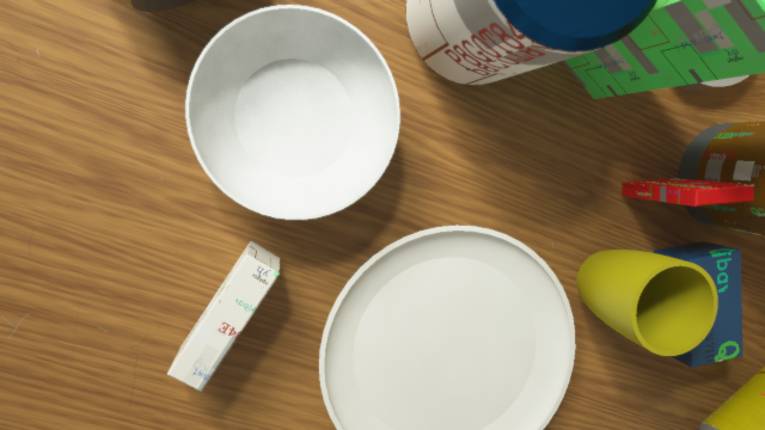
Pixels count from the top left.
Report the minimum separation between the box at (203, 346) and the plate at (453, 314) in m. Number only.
0.035
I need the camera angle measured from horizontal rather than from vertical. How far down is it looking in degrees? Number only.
77
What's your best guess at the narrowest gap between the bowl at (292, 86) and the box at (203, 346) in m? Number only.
0.021
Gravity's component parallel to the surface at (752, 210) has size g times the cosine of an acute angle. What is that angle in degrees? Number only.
0
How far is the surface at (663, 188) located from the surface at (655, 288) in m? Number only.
0.063
